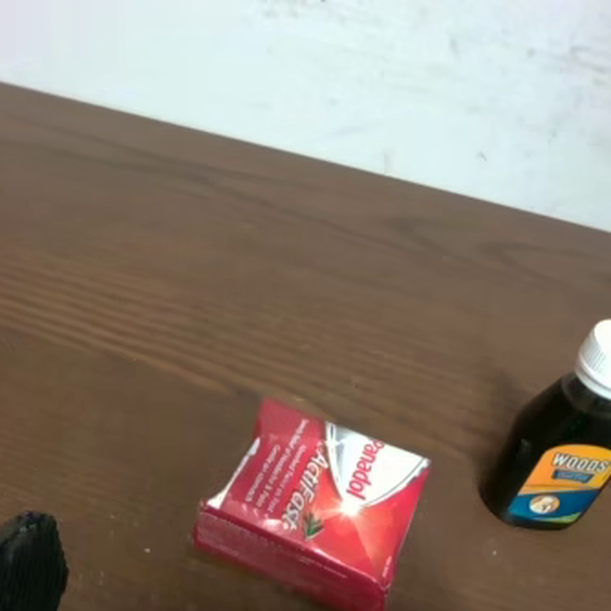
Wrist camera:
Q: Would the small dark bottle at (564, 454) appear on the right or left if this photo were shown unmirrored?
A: right
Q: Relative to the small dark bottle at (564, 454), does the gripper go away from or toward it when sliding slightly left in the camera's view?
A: away from
